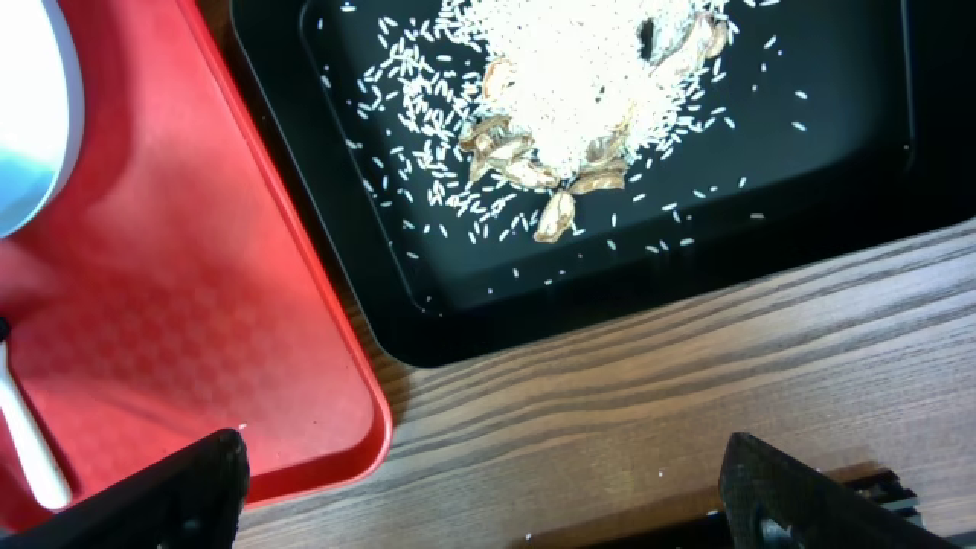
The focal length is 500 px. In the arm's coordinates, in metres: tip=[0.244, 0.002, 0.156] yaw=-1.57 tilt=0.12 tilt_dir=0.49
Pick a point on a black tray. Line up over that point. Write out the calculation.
Black tray: at (859, 183)
Spot straight below the gripper: (503, 241)
Offset right in the image ≈ 0.163 m
Offset up in the image ≈ 0.032 m
Image right, in the arm's axes = (cos(yaw), sin(yaw)) = (cos(-1.57), sin(-1.57)) = (0.001, -1.000)
Image up, in the arm's axes = (-sin(yaw), cos(yaw)) = (1.000, 0.001)
Move = offset right × image right + offset up × image up = 0.163 × (0.001, -1.000) + 0.032 × (1.000, 0.001) = (0.032, -0.163) m
Target = tip + move = (0.244, 0.002) + (0.032, -0.163) = (0.276, -0.161) m
Length of the move = √(0.032² + (-0.163)²) = 0.166 m
Already lined up (within 0.02 m)? 0.166 ≥ 0.02, so no
